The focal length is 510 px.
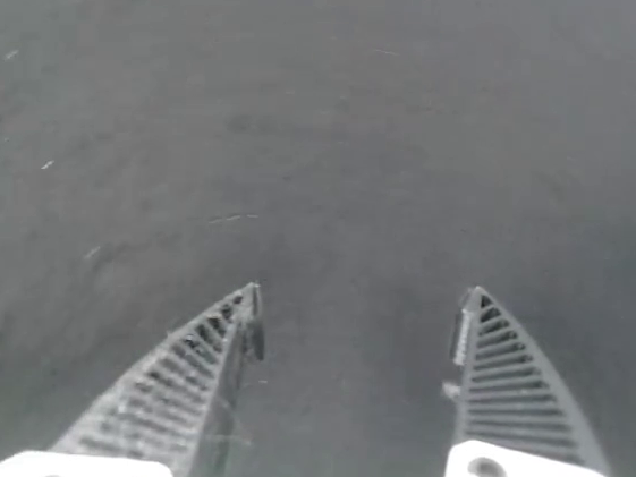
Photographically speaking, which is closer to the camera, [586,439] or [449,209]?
[586,439]

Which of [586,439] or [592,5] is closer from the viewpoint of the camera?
[586,439]

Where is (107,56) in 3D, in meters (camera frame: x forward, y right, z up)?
(0.235, -0.097, 0.084)

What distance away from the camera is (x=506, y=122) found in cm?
23.0

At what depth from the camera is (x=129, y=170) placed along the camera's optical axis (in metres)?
0.216

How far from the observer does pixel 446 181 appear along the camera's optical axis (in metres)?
0.219

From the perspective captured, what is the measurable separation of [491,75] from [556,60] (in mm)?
32

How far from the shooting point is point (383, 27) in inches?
9.68

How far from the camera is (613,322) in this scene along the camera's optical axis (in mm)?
201

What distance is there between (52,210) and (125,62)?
3.00 inches

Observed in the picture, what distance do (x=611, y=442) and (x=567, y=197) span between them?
9.5 cm

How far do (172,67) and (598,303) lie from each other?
0.205 m

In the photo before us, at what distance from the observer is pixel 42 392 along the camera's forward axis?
0.605 ft

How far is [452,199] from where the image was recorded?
216mm

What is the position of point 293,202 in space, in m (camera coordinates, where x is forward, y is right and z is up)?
(0.213, -0.010, 0.015)

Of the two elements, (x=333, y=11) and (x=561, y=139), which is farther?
(x=333, y=11)

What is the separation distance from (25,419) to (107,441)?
0.124 metres

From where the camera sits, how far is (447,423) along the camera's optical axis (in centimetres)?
18.6

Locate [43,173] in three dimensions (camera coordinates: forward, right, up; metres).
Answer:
(0.214, -0.115, 0.027)

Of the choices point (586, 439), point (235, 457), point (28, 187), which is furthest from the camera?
point (28, 187)

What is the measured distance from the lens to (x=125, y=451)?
8.2cm

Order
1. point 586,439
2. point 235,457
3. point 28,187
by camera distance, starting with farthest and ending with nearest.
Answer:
point 28,187, point 235,457, point 586,439

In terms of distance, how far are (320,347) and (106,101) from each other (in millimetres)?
143
